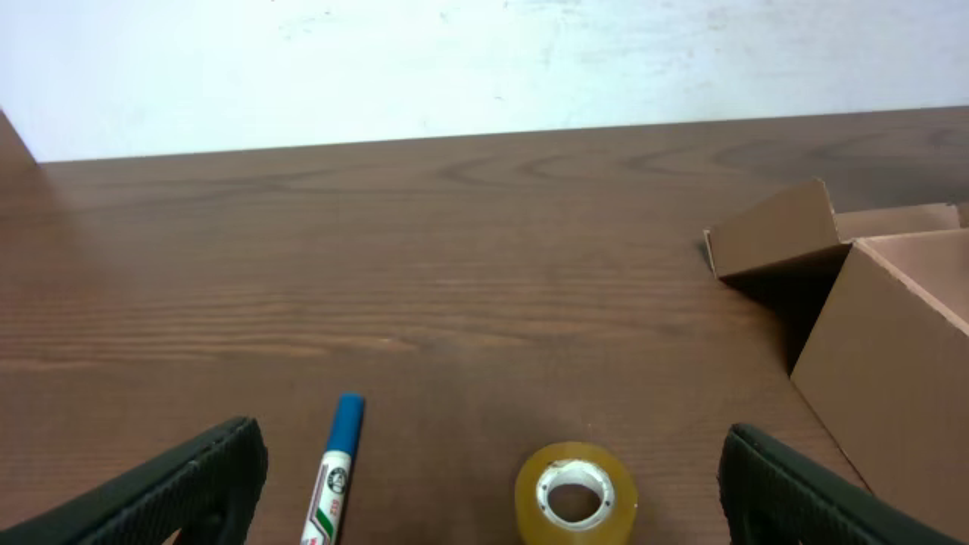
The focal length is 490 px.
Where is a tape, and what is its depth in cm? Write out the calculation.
Location: (567, 462)
Opposite edges: (515, 493), (636, 493)
Size in the image = 636 - 515 = 121 px
Physical size ~ 5.6 cm
Depth = focal length * physical size / size in the image = 490 * 5.6 / 121 = 22.7 cm
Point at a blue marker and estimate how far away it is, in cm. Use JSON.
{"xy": [321, 504], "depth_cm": 23.2}
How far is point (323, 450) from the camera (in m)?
0.28
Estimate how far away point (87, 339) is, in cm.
35.7
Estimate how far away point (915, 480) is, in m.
0.21
